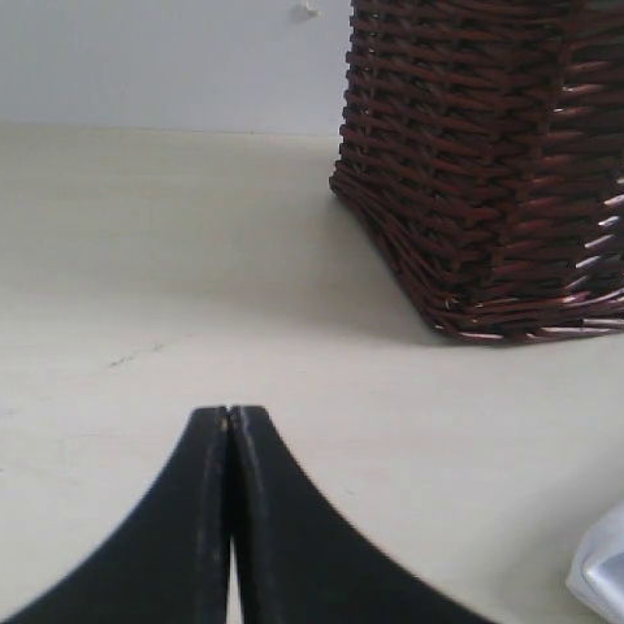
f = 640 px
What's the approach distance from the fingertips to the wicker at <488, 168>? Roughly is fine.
257 millimeters
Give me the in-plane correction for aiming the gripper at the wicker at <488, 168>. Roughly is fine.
right by 146 millimeters; up by 6 millimeters
